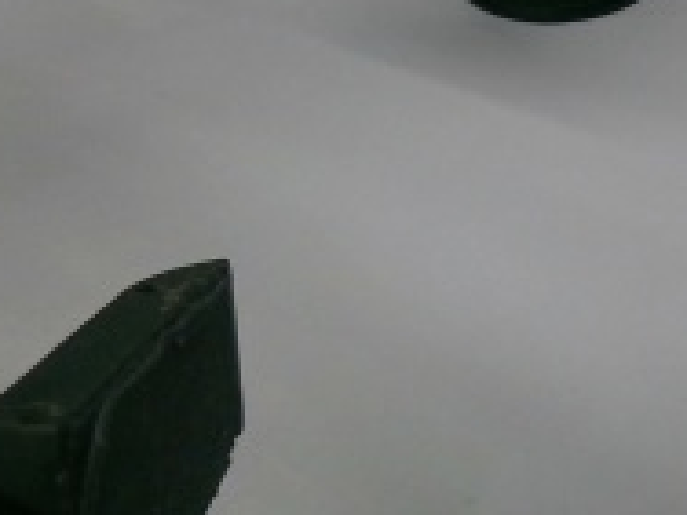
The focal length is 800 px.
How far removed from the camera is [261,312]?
220 mm

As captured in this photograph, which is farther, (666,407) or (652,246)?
(652,246)

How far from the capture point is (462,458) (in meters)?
0.176

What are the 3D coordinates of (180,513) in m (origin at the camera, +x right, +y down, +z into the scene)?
(-0.015, 0.025, 0.080)

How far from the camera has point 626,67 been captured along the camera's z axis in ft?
0.836

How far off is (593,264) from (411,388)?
0.059 m

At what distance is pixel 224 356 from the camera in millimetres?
88

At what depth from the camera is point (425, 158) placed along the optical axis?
24.7 centimetres

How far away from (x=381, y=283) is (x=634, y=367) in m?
0.071

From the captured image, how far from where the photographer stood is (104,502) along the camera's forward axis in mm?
68

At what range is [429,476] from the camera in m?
0.175

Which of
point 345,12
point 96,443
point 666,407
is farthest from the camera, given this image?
point 345,12

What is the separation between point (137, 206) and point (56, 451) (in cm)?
20.4

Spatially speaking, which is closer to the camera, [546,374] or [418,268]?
[546,374]

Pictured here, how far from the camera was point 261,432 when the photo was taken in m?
0.194

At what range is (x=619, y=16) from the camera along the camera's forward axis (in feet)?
0.906

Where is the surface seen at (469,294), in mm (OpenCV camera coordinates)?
(33, 10, 207)

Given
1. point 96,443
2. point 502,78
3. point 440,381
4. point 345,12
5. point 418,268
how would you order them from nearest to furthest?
point 96,443, point 440,381, point 418,268, point 502,78, point 345,12

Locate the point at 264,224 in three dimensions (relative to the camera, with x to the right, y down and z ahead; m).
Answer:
(-0.022, -0.010, 0.244)

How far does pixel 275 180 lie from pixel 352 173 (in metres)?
0.025

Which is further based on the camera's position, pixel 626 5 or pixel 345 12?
pixel 345 12

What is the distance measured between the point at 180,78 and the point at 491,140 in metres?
0.126

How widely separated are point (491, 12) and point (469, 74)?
0.038 meters
